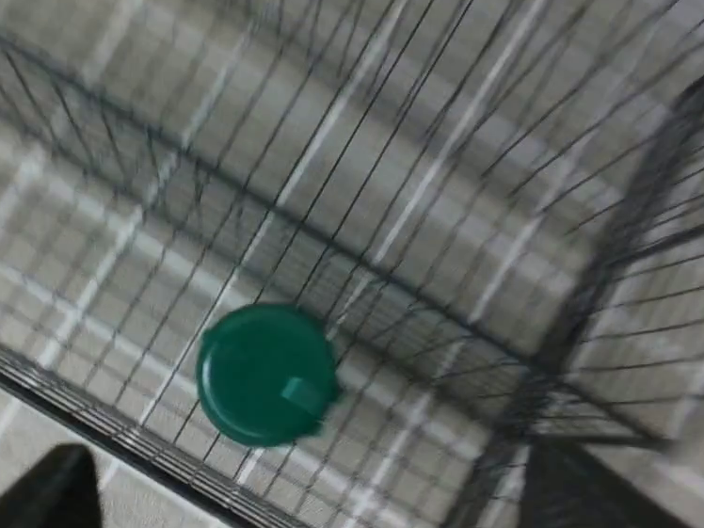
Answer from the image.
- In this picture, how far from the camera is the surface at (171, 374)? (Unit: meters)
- 0.340 meters
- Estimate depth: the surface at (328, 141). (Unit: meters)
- 0.350 meters
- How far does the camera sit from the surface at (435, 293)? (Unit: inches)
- 14.0 inches
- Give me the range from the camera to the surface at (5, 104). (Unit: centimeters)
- 33.6 centimeters
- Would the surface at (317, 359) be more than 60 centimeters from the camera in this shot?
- No
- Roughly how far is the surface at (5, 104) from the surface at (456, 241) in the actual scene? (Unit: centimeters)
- 19.2 centimeters
